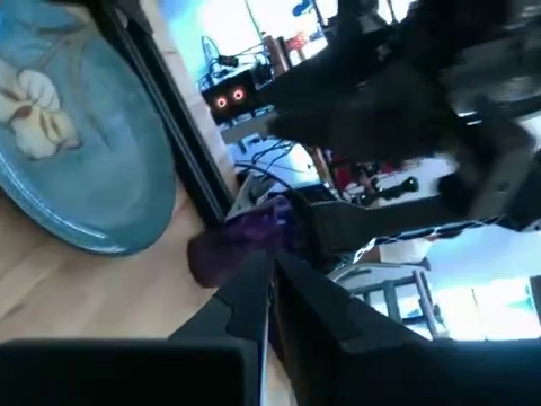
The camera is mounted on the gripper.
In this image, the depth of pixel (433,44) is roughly twenty-one centimetres.
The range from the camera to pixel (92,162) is twenty-nine centimetres.
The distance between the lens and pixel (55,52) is twenty-eight centimetres.
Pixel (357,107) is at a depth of twenty centimetres.
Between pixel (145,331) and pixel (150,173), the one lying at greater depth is pixel (150,173).
